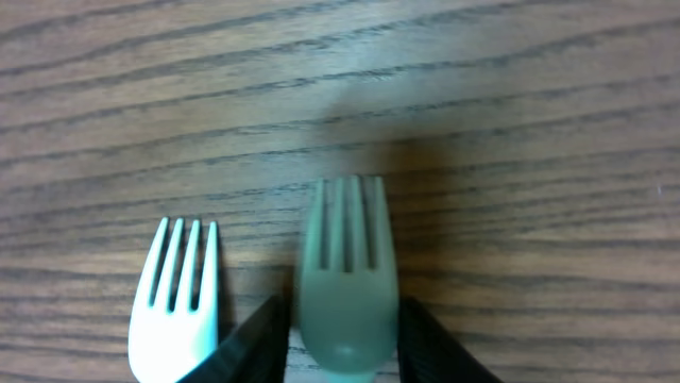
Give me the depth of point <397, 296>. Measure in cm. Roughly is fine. 9 cm.
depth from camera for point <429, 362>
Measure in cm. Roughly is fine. 6 cm.
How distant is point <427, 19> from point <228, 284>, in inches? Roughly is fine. 4 in.
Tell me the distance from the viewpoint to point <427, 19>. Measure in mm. 88 mm.
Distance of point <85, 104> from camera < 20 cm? Yes.
